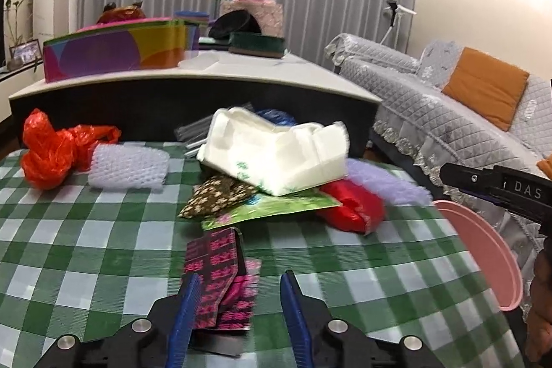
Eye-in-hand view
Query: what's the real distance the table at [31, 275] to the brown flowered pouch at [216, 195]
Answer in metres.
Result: That's roughly 0.18 metres.
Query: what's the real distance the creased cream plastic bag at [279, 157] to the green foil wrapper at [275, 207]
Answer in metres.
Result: That's roughly 0.07 metres.
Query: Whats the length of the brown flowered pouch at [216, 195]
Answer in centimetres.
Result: It comes to about 6 centimetres.
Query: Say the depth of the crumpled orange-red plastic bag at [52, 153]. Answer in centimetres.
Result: I'd estimate 21 centimetres.
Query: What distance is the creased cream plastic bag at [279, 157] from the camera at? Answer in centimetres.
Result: It's roughly 26 centimetres from the lens.
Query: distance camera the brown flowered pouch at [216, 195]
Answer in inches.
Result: Close to 8 inches.
